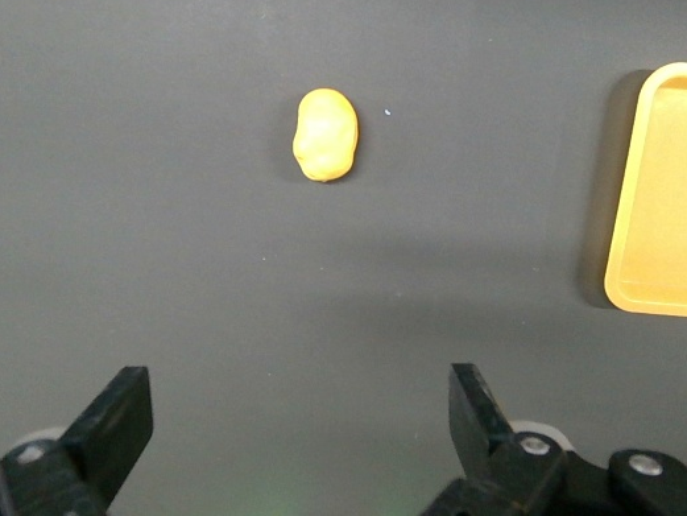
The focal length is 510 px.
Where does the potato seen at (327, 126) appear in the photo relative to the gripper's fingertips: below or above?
above

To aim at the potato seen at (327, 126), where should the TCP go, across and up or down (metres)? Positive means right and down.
0.004, -0.110

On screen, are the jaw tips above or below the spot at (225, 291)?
below

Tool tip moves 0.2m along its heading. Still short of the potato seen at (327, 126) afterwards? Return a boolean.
true

